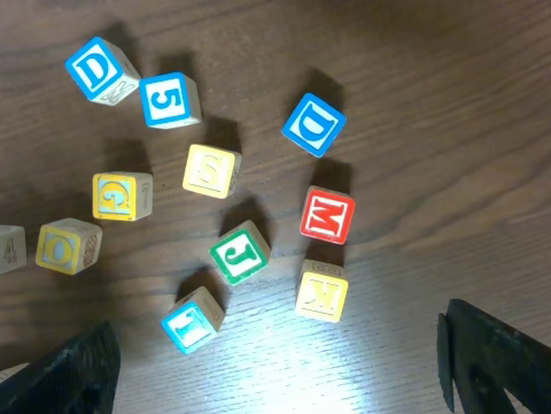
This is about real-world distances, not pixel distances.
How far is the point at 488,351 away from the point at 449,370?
20 mm

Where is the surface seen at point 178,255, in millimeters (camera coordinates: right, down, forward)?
(-74, 37, 282)

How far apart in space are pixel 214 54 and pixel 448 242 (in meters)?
0.213

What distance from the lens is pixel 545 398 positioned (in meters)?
0.062

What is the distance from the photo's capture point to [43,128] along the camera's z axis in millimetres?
275

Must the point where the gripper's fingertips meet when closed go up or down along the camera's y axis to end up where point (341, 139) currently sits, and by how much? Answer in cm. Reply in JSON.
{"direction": "up", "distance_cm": 8.2}

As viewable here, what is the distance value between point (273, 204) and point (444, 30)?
16.5 cm

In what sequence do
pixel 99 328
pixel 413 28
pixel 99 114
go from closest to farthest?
pixel 99 328 → pixel 413 28 → pixel 99 114

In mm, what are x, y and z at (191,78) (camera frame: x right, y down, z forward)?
(-60, -91, 263)

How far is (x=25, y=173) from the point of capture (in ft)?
0.920

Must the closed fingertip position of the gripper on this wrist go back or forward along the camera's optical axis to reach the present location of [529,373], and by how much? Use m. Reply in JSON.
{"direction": "back", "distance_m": 0.030}

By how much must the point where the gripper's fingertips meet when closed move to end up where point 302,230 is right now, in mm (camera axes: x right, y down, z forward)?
(19, -19, 147)

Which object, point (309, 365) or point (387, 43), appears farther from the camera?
point (309, 365)

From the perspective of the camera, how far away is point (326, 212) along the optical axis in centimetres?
23.9

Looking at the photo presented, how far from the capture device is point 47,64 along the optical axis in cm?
26.8

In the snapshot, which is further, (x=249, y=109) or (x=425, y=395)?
(x=425, y=395)

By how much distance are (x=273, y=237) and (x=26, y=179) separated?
195 mm

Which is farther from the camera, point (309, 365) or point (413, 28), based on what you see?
point (309, 365)

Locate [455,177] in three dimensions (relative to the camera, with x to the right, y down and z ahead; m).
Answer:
(0.126, -0.021, 0.262)

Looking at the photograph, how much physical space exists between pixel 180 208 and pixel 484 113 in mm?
224

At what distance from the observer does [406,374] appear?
0.284 meters

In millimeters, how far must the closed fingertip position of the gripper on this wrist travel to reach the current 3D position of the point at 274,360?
212

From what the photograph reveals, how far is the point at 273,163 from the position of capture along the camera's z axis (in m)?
0.268

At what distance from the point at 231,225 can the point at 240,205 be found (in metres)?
0.017

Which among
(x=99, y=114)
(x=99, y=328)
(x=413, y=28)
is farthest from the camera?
(x=99, y=114)

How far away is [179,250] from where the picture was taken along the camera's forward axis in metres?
0.281

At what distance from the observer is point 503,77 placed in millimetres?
251
